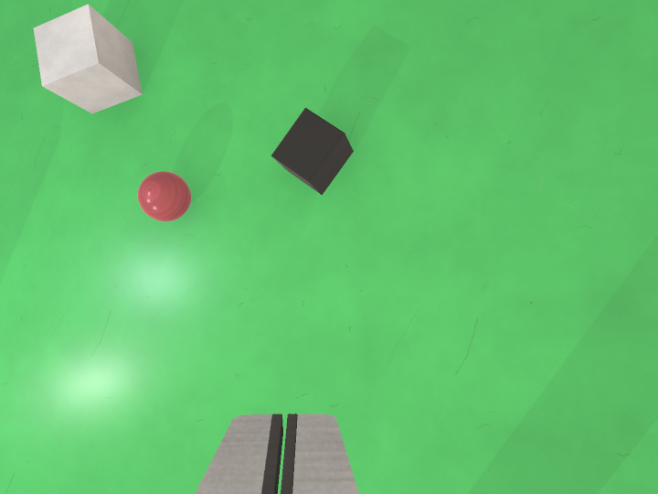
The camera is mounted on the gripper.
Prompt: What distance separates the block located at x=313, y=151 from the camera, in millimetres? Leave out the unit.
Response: 315

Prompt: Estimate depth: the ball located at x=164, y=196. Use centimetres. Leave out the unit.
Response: 34.3

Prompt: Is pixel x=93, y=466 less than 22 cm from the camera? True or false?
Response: false

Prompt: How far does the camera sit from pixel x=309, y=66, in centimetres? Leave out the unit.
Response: 37.1

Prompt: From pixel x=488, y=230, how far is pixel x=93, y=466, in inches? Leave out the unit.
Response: 15.4

